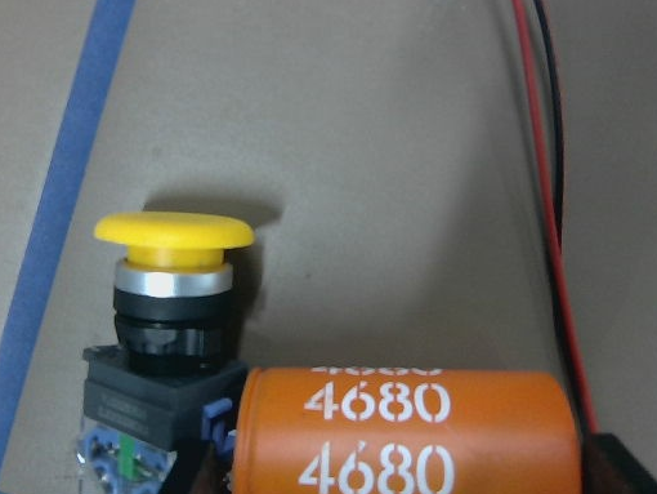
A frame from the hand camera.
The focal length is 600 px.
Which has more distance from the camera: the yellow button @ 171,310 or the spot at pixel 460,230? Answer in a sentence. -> Of the spot at pixel 460,230 and the yellow button @ 171,310, the more remote from the camera is the spot at pixel 460,230.
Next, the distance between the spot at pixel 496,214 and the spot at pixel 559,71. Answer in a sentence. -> The distance of the spot at pixel 496,214 from the spot at pixel 559,71 is about 43 mm.
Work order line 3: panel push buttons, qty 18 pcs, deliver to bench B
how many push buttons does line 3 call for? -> 18 pcs
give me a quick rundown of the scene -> A push button with a yellow mushroom cap and an orange cylinder printed with 4680 lie on a plain greyish surface. A strip of blue tape runs down the left side, and a red wire and a black wire run down the right. Dark parts that look like gripper tips show at the bottom edge.
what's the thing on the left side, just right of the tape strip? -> It's a push button switch with a yellow mushroom-style cap, a silver ring and a black body.
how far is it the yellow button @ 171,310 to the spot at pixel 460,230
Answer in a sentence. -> The distance separating the yellow button @ 171,310 and the spot at pixel 460,230 is roughly 83 mm.
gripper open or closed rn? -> It looks open, with the dark tips at the bottom edge spread well apart.
